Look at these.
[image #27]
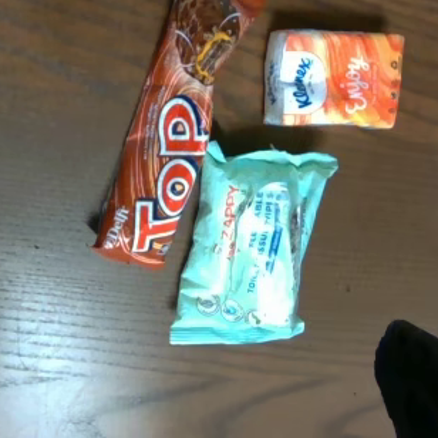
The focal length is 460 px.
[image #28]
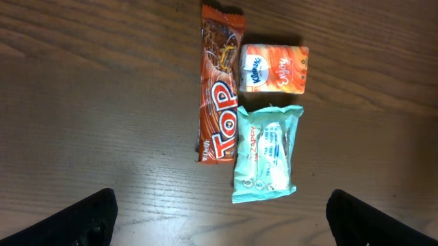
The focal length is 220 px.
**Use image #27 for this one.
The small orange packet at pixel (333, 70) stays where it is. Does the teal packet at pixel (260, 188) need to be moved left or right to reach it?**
right

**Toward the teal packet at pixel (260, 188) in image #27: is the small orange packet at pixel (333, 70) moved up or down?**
down

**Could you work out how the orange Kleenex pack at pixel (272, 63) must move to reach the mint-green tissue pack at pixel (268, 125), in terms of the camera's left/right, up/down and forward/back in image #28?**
left: 0.2 centimeters, down: 6.7 centimeters, forward: 1.2 centimeters

